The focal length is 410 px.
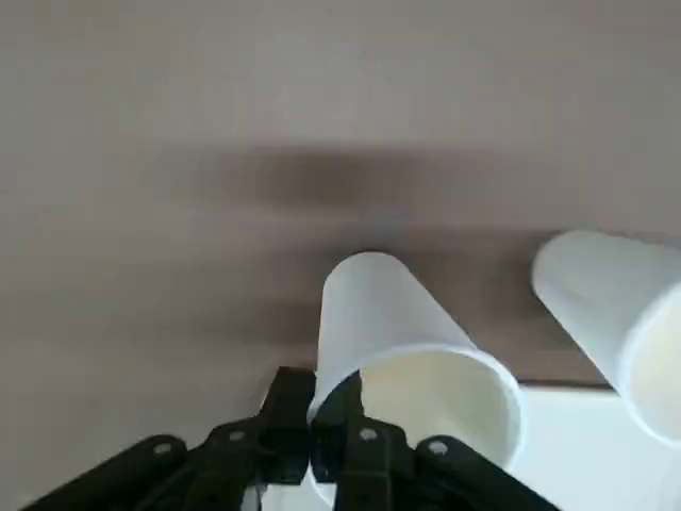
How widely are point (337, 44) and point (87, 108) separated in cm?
14.0

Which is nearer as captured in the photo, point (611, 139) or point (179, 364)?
point (611, 139)

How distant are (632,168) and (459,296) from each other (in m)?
0.12

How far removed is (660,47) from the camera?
0.22 m

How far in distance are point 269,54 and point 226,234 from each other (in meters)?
0.10

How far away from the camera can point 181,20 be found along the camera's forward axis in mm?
211

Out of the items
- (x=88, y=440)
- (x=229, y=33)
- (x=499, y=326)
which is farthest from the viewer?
(x=88, y=440)

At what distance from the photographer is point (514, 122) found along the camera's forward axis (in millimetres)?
227

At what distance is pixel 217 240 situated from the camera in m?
0.24

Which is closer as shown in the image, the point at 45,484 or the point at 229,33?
the point at 229,33

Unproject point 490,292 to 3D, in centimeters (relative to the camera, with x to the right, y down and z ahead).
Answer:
(9.0, 2.0, 25.3)

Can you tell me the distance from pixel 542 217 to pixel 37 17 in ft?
0.96

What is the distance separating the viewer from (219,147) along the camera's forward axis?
229 millimetres

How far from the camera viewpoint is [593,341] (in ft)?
0.56

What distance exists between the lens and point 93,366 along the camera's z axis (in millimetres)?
265

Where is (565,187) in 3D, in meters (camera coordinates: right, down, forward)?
(0.128, -0.042, 0.236)

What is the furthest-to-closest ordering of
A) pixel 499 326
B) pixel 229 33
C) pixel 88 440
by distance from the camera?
pixel 88 440
pixel 499 326
pixel 229 33

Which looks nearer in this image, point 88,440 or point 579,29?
point 579,29

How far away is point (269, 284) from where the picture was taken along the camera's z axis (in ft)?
0.82

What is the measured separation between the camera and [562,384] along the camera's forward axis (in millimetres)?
272

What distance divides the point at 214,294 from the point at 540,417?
0.23 meters

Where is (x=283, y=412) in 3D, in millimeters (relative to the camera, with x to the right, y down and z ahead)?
(-17, 42, 113)

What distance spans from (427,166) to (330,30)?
8.8cm
